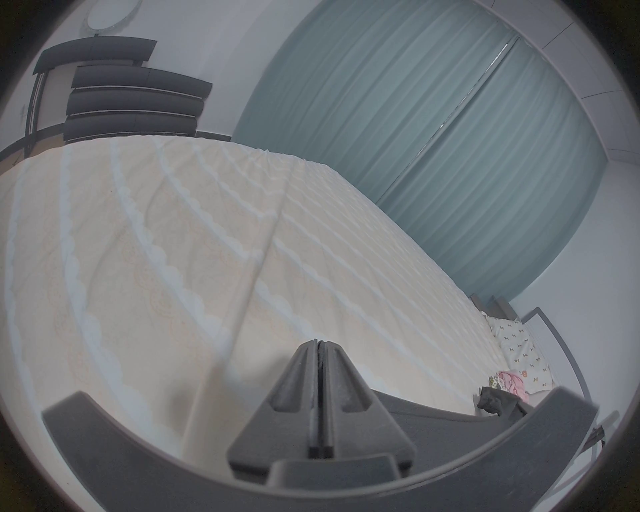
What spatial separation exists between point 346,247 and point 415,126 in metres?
1.437

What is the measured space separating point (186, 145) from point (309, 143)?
1.474m

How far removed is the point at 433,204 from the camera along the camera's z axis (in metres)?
1.221

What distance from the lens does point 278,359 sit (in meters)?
0.125

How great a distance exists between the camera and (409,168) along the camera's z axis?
1.196 metres

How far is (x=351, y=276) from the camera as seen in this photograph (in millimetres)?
277

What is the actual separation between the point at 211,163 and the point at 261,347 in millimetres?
328

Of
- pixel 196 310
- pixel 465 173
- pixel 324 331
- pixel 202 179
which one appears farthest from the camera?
pixel 465 173

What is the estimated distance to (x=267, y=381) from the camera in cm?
10.9

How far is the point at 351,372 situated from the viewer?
6.3cm

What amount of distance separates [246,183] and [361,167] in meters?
1.311

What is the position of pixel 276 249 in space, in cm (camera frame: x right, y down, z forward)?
(-5.6, -0.8, 21.9)

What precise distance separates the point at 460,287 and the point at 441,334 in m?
1.451

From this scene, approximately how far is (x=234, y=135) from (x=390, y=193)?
188.7 cm

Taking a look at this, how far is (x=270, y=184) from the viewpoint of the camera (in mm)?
350

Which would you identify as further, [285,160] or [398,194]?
[398,194]

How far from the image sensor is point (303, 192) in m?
0.435

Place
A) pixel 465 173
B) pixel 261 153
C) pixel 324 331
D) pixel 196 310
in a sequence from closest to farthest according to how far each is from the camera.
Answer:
pixel 196 310, pixel 324 331, pixel 261 153, pixel 465 173

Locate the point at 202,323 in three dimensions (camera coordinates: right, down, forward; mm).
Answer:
(-88, 51, 111)

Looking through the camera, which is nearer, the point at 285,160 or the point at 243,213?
the point at 243,213

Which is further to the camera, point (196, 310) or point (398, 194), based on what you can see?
point (398, 194)

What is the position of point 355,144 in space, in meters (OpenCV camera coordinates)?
(0.306, -0.946, 1.304)

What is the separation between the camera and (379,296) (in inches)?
11.19
